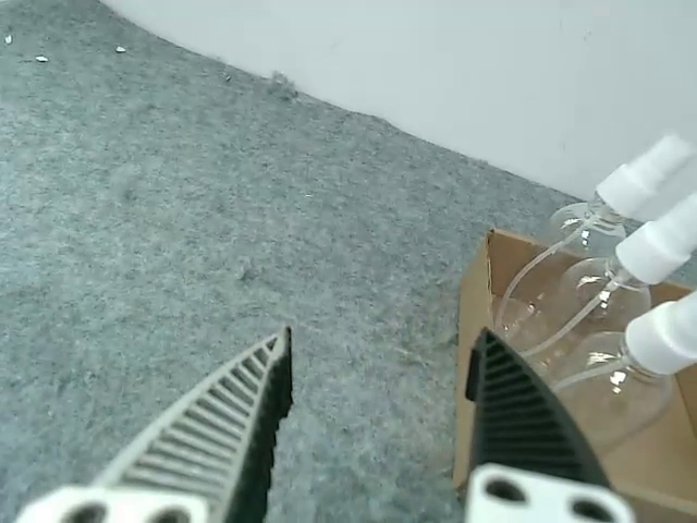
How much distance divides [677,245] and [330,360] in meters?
0.194

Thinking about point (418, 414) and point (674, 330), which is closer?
point (674, 330)

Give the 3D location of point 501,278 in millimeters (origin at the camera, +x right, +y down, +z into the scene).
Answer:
(119, 14, 368)

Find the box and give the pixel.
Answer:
[479, 326]

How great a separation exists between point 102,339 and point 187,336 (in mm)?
46

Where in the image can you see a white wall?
(437,64)

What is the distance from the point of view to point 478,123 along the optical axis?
0.530 m

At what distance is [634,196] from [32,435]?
12.54 inches

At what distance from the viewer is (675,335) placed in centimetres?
18.0

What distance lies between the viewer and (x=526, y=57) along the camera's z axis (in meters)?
0.468

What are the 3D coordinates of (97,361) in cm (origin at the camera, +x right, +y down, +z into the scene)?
(-13.3, 5.5, 27.1)

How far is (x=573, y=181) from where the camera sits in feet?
1.750

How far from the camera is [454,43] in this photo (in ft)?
1.584

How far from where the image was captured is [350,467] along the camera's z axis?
270 millimetres

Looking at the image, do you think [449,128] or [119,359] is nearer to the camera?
[119,359]

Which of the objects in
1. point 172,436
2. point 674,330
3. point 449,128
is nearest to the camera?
point 172,436

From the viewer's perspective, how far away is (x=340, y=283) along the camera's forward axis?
1.185 feet

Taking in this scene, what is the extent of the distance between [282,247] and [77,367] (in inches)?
6.18

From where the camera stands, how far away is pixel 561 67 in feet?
1.518
